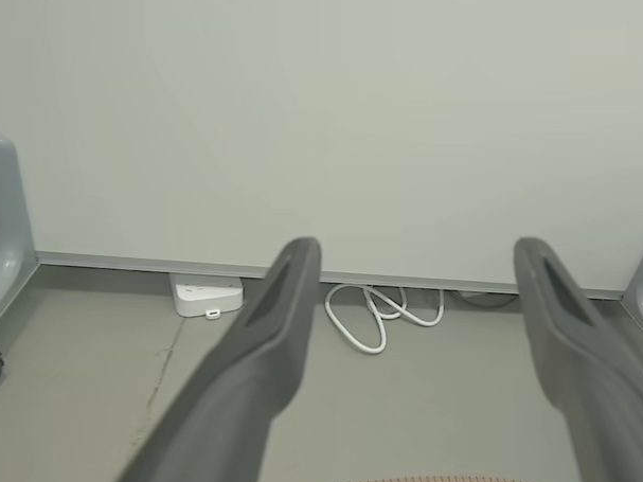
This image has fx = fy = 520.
Please identify which of the surface at column 103, row 394 and the surface at column 340, row 335 is nearest the camera. Use a full sentence.
Answer: Comparing the surface at column 103, row 394 and the surface at column 340, row 335, the smaller distance from the camera belongs to the surface at column 103, row 394.
Please identify which of the surface at column 519, row 22 and the surface at column 149, row 315 is nearest the camera. Use a full sentence.
Answer: Comparing the surface at column 519, row 22 and the surface at column 149, row 315, the smaller distance from the camera belongs to the surface at column 519, row 22.
the depth at the surface at column 280, row 82? Use a full sentence.
Answer: From the viewpoint of this photo, the surface at column 280, row 82 is 63.9 centimetres away.
I'd like to know the distance between the surface at column 280, row 82 and the surface at column 340, row 335. Use a full sentence.
Answer: The distance of the surface at column 280, row 82 from the surface at column 340, row 335 is about 38.3 centimetres.
If you measured straight from the surface at column 141, row 384 to the surface at column 103, row 394 with a ruler, what would you get? Use a full sentence.
Answer: Measured point to point, the surface at column 141, row 384 and the surface at column 103, row 394 are 4.2 centimetres apart.
At what distance from the camera does the surface at column 612, row 156 appear? Use a full sentence.
Answer: Looking through the camera, the surface at column 612, row 156 is about 68.8 centimetres away.
Checking: how far is the surface at column 141, row 384 from my camera right now? Use a full sentence.
Answer: From the viewpoint of this photo, the surface at column 141, row 384 is 70.8 centimetres away.
